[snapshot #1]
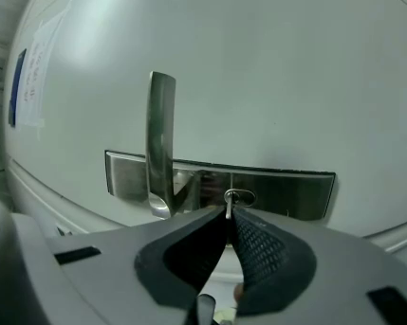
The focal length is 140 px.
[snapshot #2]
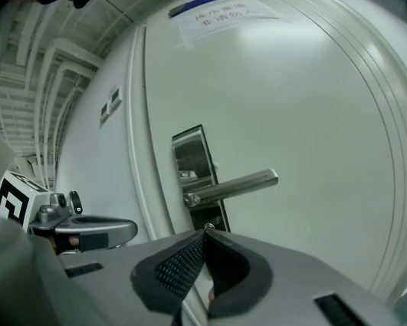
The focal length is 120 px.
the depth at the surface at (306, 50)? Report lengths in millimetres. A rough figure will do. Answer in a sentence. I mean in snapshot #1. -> Along the camera's viewing axis, the surface at (306, 50) is 117 millimeters out.
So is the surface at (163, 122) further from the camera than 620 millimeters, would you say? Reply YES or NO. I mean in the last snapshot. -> NO
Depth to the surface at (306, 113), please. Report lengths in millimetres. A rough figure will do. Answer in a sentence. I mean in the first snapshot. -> The camera is separated from the surface at (306, 113) by 137 millimeters.
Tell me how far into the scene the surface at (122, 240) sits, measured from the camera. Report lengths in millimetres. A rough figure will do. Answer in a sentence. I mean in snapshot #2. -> The surface at (122, 240) appears at a camera distance of 117 millimeters.
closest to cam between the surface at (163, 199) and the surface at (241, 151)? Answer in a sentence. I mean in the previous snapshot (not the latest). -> Out of the surface at (163, 199) and the surface at (241, 151), closest to the camera is the surface at (163, 199).
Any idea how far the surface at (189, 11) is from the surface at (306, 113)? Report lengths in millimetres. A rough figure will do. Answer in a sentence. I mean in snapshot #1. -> In the real scene, the surface at (189, 11) and the surface at (306, 113) are separated by 214 millimeters, point to point.
